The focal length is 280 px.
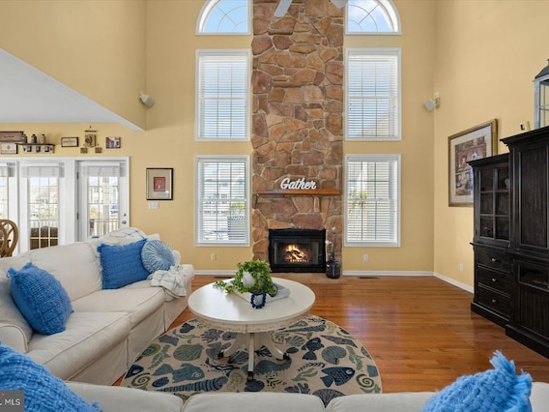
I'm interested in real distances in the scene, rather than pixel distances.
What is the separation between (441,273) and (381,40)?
14.3ft

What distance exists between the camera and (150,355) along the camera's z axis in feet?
7.66

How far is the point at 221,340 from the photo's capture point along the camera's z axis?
8.59 feet

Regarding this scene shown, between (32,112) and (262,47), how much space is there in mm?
4093

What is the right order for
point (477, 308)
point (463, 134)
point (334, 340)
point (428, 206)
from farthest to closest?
point (428, 206) > point (463, 134) > point (477, 308) > point (334, 340)

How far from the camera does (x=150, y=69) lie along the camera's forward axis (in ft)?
16.9

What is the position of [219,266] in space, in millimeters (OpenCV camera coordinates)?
(-1030, 1130, 5155)

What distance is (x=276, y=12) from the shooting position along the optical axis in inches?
137

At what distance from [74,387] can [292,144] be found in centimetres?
453

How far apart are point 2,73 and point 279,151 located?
3.82m

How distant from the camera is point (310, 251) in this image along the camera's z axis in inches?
201

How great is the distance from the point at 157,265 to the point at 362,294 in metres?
2.87

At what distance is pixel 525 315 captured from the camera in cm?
267

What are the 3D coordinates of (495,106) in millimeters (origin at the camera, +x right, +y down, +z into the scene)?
(2955, -1329, 3804)

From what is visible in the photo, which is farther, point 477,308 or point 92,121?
point 92,121

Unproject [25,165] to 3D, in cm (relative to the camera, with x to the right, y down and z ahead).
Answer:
(-476, -77, 515)

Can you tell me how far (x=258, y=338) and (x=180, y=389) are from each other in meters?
0.65

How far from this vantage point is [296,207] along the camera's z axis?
199 inches

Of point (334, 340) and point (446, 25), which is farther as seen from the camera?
point (446, 25)

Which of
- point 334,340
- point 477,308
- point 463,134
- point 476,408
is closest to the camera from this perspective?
point 476,408

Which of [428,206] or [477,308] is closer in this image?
[477,308]

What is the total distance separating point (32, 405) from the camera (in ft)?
2.12

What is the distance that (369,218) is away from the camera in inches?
206
